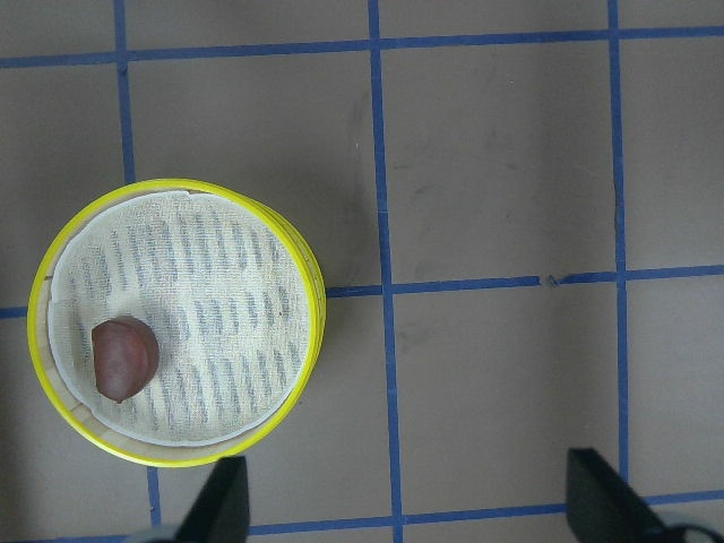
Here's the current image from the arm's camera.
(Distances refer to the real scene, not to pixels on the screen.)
**how far is it point [696, 204] to point [496, 252]**
roughly 210 mm

**how far is it point [473, 230] to point [451, 218]**
roughly 24 mm

**how far is it point [223, 115] to point [356, 29]**
roughly 154 mm

